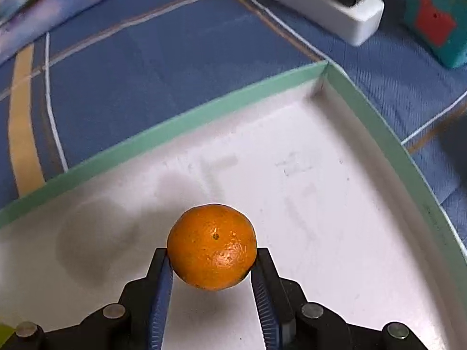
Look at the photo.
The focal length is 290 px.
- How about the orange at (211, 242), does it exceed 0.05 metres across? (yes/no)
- No
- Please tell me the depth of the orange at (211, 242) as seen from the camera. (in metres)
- Maybe 0.103 metres.
